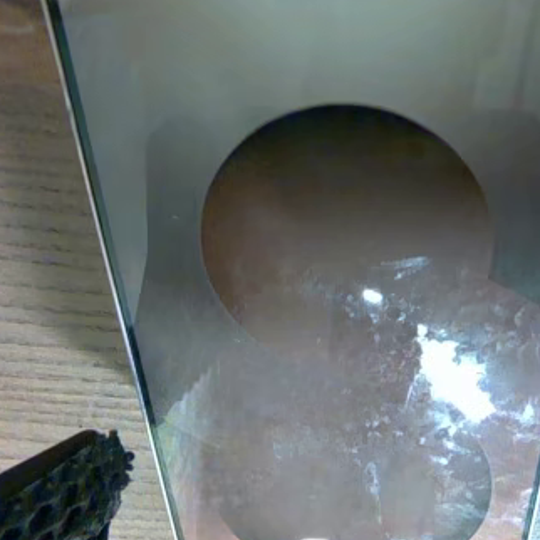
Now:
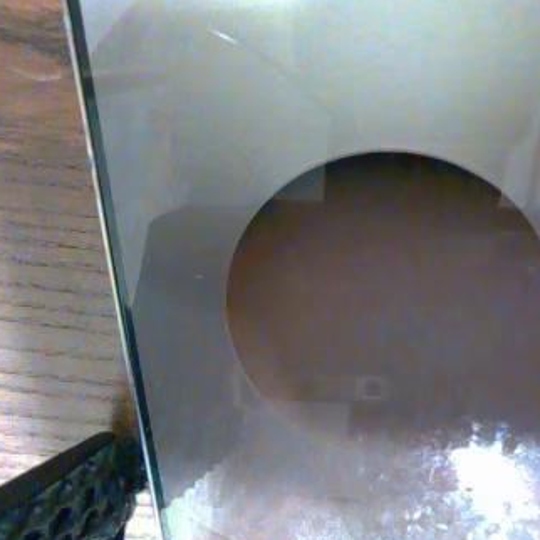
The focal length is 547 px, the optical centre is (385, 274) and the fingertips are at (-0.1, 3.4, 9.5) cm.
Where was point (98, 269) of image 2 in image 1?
[82, 210]
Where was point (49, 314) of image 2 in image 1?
[38, 252]
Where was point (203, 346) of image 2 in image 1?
[182, 279]
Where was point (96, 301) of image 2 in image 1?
[81, 240]
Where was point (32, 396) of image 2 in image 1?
[28, 326]
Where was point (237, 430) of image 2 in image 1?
[216, 352]
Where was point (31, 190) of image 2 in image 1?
[12, 137]
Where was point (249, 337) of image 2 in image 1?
[222, 273]
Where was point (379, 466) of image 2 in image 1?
[342, 382]
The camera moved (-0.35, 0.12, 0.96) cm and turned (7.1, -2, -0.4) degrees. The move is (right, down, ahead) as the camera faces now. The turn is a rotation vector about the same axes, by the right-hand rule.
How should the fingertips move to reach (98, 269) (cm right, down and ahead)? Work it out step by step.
In image 1: (82, 210)
Lens distortion: small, but the point shifts too little to triangulate reliably
Depth by eye ≈ 8.2 cm
Right of the camera = (x - centre x) · depth / focal length = (98 - 385) · 8.2 / 547 = -4.3 cm
Down from the camera = (y - centre y) · depth / focal length = (269 - 274) · 8.2 / 547 = -0.1 cm
Offset = (right, down, depth) - fingertips = (-4.3, -0.1, 8.2) - (-0.1, 3.4, 9.5) = (-4.2, -3.5, -1.3) cm
Between the fingers? no
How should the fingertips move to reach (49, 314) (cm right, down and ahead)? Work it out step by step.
In image 1: (38, 252)
Lens distortion: small
Without the rotation = (38, 252) rotated by (-7.1, 2, 0.4) degrees = (63, 317)
Parallax in x = 63 - 49 = 14 px
Pixels from centre = 63 - 385 = -322 px
Depth = (focal length · move right - pixels from centre · move ahead) / parallax = (547 · (-0.35) - (-322) · 0.96) / 14 = (-191.45 - (-309.12)) / 14 = 117.67 / 14 = 8.4 cm
Right of the camera = (x - centre x) · depth / focal length = (49 - 385) · 8.4 / 547 = -5.2 cm
Down from the camera = (y - centre y) · depth / focal length = (314 - 274) · 8.4 / 547 = 0.6 cm
Offset = (right, down, depth) - fingertips = (-5.2, 0.6, 8.4) - (-0.1, 3.4, 9.5) = (-5.1, -2.8, -1.1) cm
Between the fingers? no
